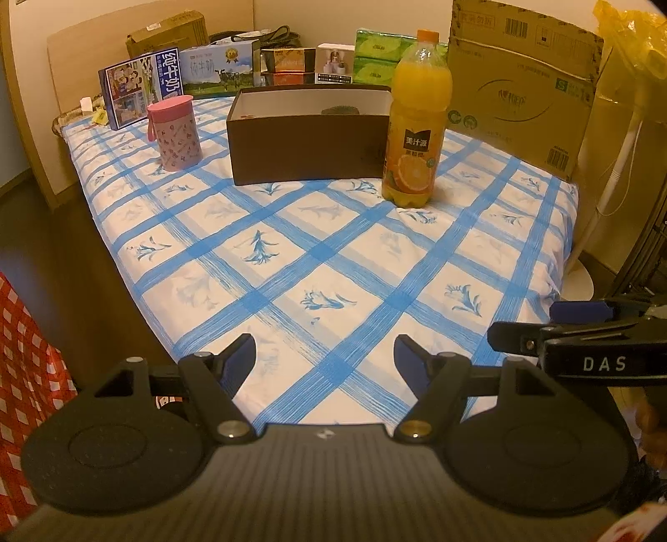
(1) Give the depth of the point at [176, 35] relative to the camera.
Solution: Somewhere near 1.148m.
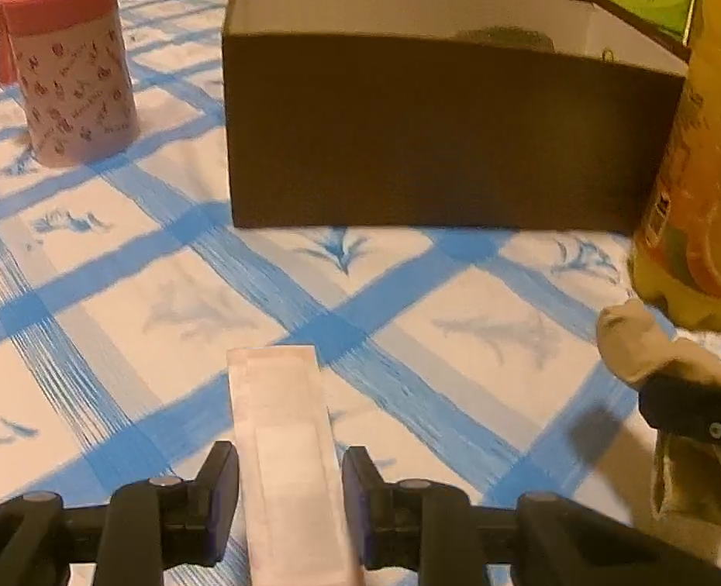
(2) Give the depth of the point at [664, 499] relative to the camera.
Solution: Somewhere near 0.174m.
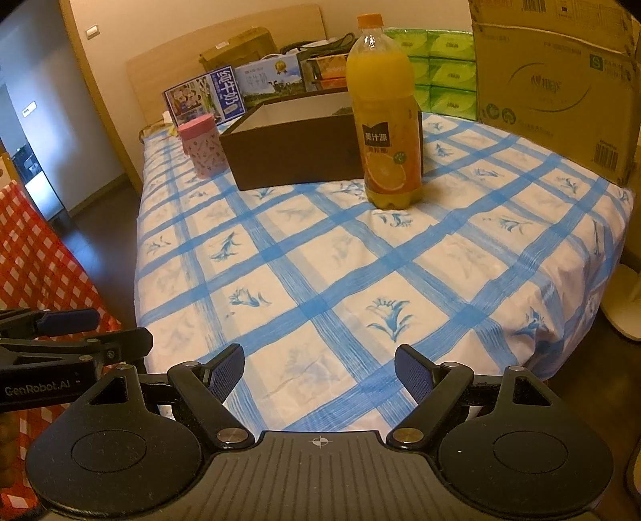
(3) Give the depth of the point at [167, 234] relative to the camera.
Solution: Somewhere near 0.497m.
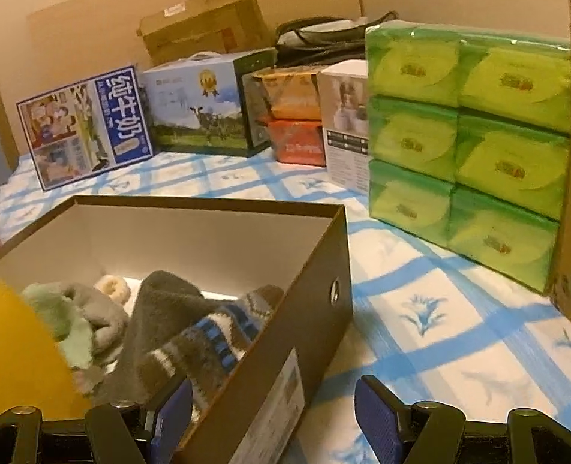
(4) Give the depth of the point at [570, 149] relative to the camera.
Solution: Somewhere near 0.336m.
